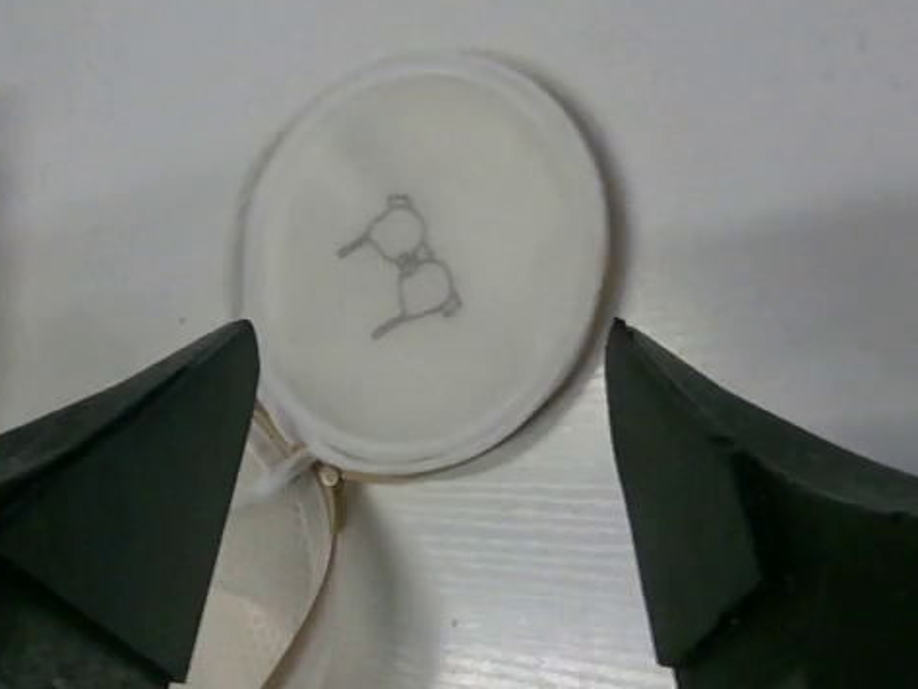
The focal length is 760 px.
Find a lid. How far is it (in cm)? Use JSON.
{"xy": [425, 244], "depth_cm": 29.8}
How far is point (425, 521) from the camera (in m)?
0.271
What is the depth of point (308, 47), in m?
0.360
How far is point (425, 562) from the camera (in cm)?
26.8
